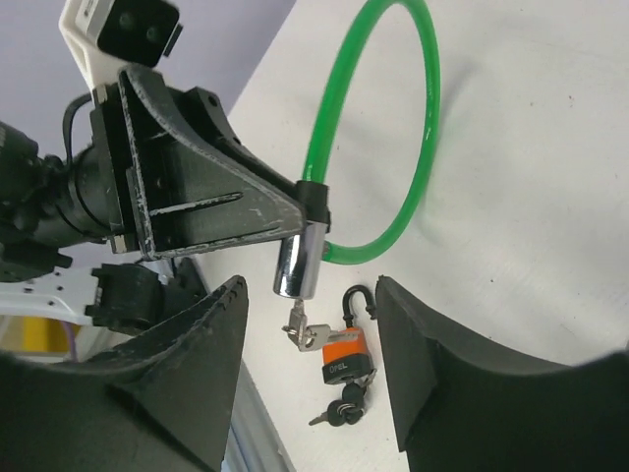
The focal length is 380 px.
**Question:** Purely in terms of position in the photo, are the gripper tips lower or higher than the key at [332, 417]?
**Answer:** Higher.

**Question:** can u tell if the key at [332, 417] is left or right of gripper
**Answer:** Right.

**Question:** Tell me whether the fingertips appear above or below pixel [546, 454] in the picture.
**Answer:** Above.

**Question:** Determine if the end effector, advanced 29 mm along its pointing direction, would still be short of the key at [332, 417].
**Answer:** Nope.

